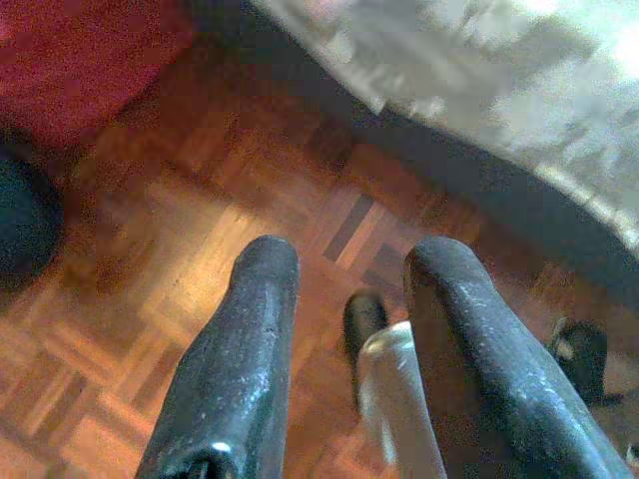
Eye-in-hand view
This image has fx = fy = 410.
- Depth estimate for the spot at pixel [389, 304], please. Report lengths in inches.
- The spot at pixel [389, 304] sits about 25.2 inches away.
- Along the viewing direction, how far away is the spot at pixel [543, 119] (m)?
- 0.269 meters, roughly.
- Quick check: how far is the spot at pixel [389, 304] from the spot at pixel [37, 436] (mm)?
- That's roughly 616 millimeters.
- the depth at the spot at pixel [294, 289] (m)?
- That's 0.084 meters.
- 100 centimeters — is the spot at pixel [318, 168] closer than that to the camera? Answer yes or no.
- yes
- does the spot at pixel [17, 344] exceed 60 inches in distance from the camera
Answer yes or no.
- no
